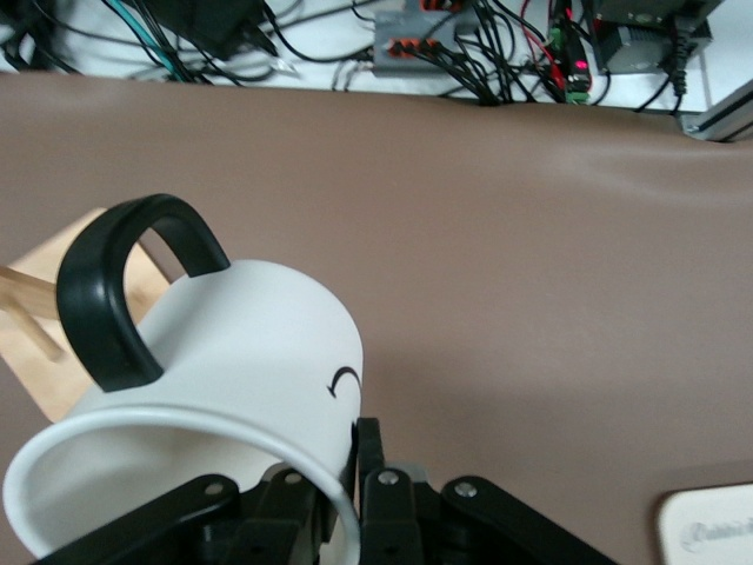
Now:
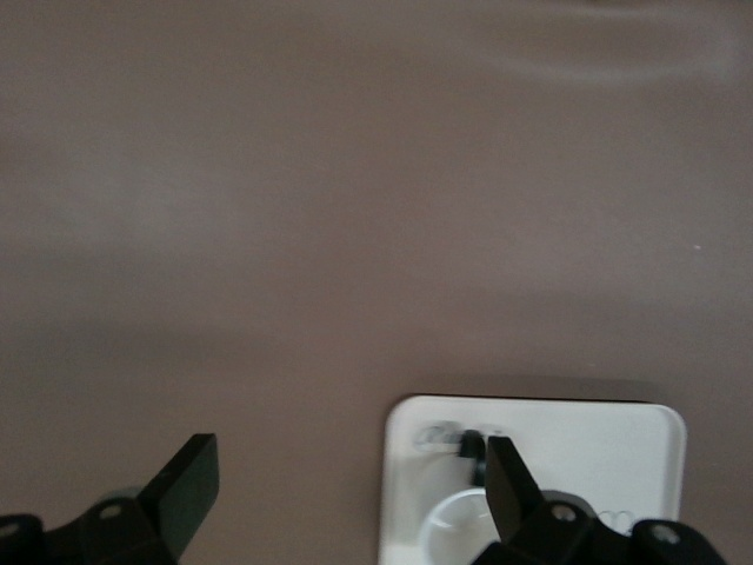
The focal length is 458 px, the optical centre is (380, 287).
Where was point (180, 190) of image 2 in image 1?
[434, 329]
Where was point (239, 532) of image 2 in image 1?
out of view
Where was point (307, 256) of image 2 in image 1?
[551, 374]
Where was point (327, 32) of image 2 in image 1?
[533, 189]
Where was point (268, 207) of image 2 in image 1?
[511, 335]
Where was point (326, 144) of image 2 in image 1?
[549, 276]
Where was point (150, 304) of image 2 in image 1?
[418, 440]
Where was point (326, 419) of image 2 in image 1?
[596, 532]
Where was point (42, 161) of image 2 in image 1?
hidden
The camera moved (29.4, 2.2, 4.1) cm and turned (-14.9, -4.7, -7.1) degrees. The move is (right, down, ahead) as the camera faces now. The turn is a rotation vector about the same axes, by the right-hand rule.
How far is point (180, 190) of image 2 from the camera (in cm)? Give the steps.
Match in image 1: (434, 329)
Lens distortion: small
With the camera's turn undone = (434, 329) rotated by (14.9, 4.7, 7.1) degrees = (475, 218)
Parallax in x = 475 − 180 = 295 px
Pixels from centre = 475 − 380 = 95 px
Depth = (focal length × move right − pixels from centre × move ahead) / parallax = (458 × 29.4 − 95 × 4.1) / 295 = (13465.2 − 389.5) / 295 = 13075.7 / 295 = 44.3 cm
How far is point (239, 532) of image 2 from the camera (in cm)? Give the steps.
Match in image 1: out of view, so can't triangulate
Depth by eye ≈ 46.7 cm
